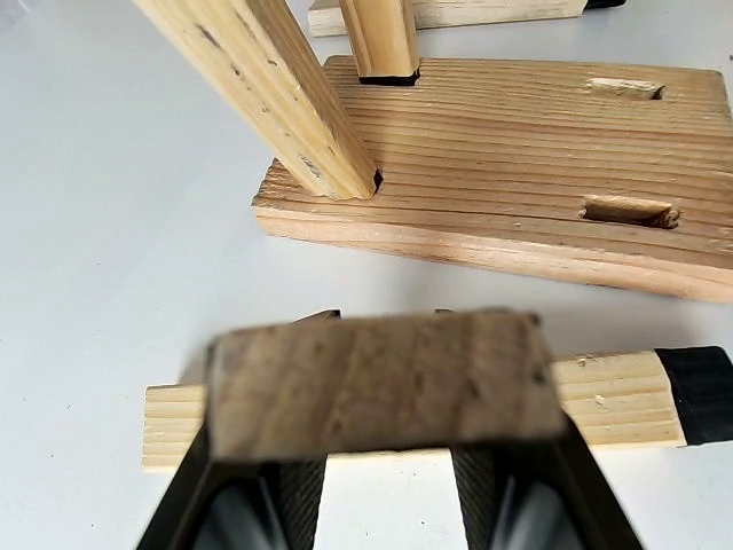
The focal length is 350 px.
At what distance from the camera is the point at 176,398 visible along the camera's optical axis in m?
0.142

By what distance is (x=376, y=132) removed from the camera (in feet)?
0.590

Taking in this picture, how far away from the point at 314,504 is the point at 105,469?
0.119m

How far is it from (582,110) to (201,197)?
213mm

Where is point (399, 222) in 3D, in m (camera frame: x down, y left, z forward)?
(-0.034, -0.011, 0.159)

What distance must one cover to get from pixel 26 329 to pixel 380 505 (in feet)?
0.646

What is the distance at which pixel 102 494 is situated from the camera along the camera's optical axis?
0.453 ft

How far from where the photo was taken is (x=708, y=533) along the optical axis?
112mm

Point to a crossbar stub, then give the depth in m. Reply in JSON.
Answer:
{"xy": [378, 384], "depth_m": 0.055}

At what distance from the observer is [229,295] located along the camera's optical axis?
17.6 centimetres

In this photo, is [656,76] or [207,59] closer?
[207,59]

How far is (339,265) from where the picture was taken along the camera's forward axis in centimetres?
17.6

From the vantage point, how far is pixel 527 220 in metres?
0.152

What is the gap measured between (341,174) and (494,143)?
78 millimetres

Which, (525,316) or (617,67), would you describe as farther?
(617,67)

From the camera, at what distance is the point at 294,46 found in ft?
0.377

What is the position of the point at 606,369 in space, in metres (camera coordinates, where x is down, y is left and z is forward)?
(0.027, -0.084, 0.126)

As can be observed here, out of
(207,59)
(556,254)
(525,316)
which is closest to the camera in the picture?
(525,316)
